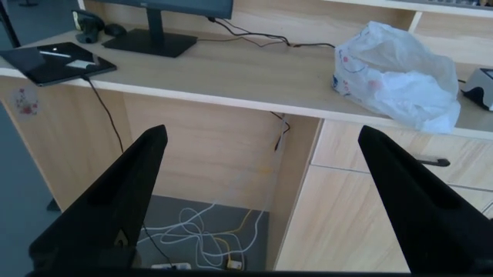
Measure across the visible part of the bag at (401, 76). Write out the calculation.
Real size ≈ 24.1 cm
Endpoints: (335, 48), (457, 100)
Apparent size = √((457 − 335)² + (100 − 48)²) = 133 px
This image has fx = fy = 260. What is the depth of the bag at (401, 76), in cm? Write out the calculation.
Distance from the camera = focal length × real size / apparent size = 260 × 24.1 / 133 = 47.1 cm
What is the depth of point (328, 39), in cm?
85.8
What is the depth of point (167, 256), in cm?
117.4
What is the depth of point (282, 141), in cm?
110.9
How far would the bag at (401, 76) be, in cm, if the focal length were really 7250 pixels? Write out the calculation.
Distance from the camera = focal length × real size / apparent size = 7250 × 24.1 / 133 = 1313.7 cm
